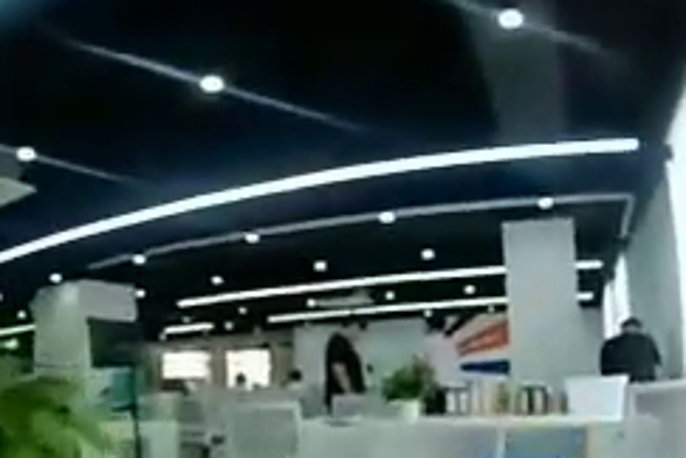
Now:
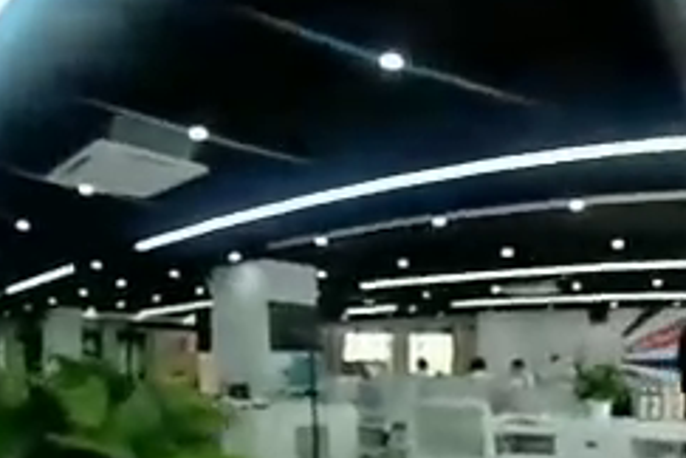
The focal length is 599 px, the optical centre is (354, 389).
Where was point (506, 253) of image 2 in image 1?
[319, 266]
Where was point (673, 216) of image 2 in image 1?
[483, 225]
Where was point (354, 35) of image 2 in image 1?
[180, 60]
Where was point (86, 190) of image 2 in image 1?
out of view
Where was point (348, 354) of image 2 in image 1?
[167, 372]
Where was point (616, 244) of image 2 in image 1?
[427, 254]
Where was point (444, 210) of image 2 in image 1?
[259, 226]
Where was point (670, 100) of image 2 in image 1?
[482, 116]
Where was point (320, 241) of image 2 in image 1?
[138, 259]
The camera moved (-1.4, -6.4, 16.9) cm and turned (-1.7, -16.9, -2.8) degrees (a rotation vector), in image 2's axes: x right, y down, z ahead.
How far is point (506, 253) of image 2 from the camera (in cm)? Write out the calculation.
Match in image 1: (319, 266)
Lens distortion: too large to triangulate
Depth by eye ≈ 505.0 cm
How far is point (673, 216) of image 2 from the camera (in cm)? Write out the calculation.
Match in image 1: (483, 225)
Lens distortion: too large to triangulate
Depth by eye ≈ 464.9 cm
